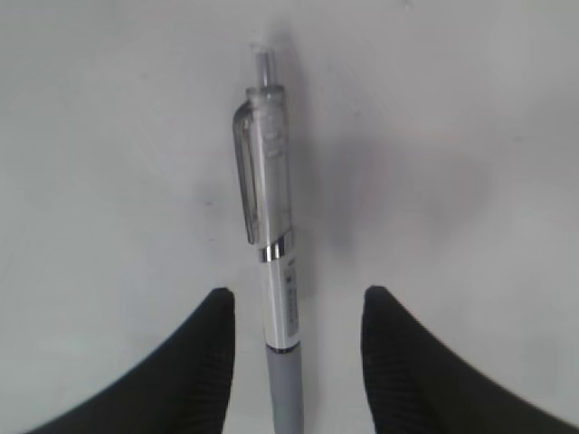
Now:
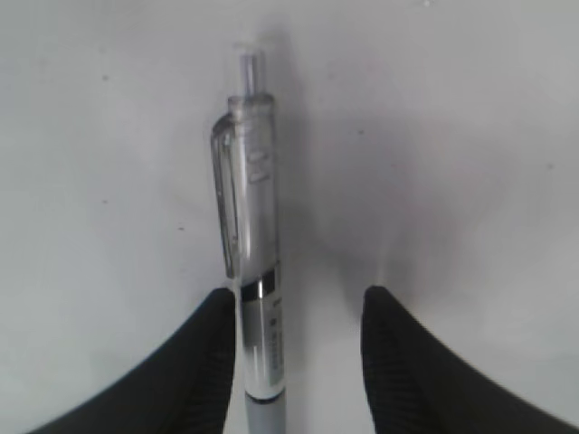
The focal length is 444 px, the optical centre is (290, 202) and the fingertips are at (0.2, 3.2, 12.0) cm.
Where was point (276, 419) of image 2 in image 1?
[293, 368]
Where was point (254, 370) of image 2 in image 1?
[273, 322]
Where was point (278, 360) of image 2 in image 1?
[293, 314]
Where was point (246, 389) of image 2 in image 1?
[266, 340]
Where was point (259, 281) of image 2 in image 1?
[275, 244]
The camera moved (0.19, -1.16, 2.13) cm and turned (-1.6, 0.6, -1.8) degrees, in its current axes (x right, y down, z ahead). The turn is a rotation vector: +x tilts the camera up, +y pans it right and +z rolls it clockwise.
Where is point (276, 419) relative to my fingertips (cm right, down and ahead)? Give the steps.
In image 1: (293, 368)
Lens distortion: small
With the camera's turn undone = (293, 368) rotated by (1.6, -0.6, 1.8) degrees = (283, 354)
Shift in y = 354 - 419 = -65 px
Pixels from centre = 354 - 202 = 152 px
Depth = (focal length * move down - pixels from centre * move ahead) / shift = (444 * (-1.16) - 152 * 2.13) / (-65) = (-515.04 - 323.76) / (-65) = -838.8 / (-65) = 12.9 cm
Right of the camera = (x - centre x) * depth / focal length = (276 - 290) * 12.9 / 444 = -0.4 cm
Down from the camera = (y - centre y) * depth / focal length = (419 - 202) * 12.9 / 444 = 6.3 cm
From the fingertips = (right, down, depth) - fingertips = (-0.4, 6.3, 12.9) - (0.2, 3.2, 12.0) = (-0.6, 3.1, 0.9) cm
Would the fingertips close on that exact spot? no
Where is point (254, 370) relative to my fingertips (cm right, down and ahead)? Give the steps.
In image 1: (273, 322)
Lens distortion: small
With the camera's turn undone = (273, 322) rotated by (1.6, -0.6, 1.8) degrees = (265, 308)
Shift in y = 308 - 370 = -62 px
Pixels from centre = 308 - 202 = 106 px
Depth = (focal length * move down - pixels from centre * move ahead) / shift = (444 * (-1.16) - 106 * 2.13) / (-62) = (-515.04 - 225.78) / (-62) = -740.82 / (-62) = 11.9 cm
Right of the camera = (x - centre x) * depth / focal length = (254 - 290) * 11.9 / 444 = -1.0 cm
Down from the camera = (y - centre y) * depth / focal length = (370 - 202) * 11.9 / 444 = 4.5 cm
From the fingertips = (right, down, depth) - fingertips = (-1.0, 4.5, 11.9) - (0.2, 3.2, 12.0) = (-1.2, 1.3, -0.1) cm
Would the fingertips close on that exact spot? maybe
